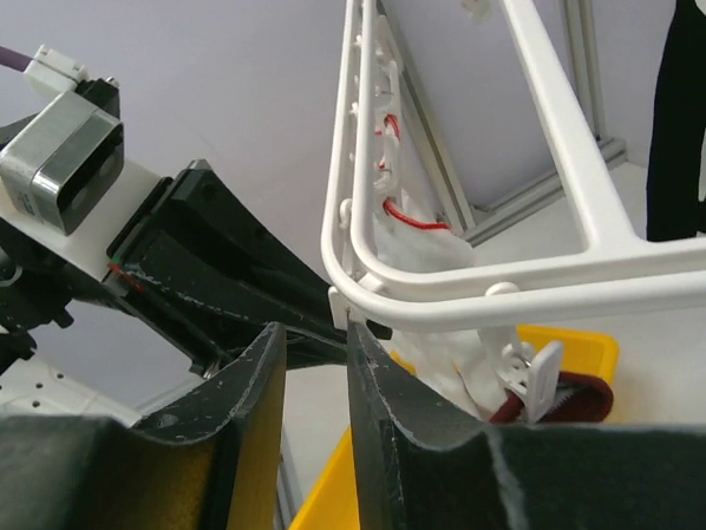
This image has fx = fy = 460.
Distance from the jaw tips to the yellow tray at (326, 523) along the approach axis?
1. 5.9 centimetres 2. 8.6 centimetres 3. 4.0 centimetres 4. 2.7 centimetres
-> 4.
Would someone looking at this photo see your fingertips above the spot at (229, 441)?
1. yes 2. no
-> 1.
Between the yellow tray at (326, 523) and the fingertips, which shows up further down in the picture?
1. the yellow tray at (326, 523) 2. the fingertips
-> 1.
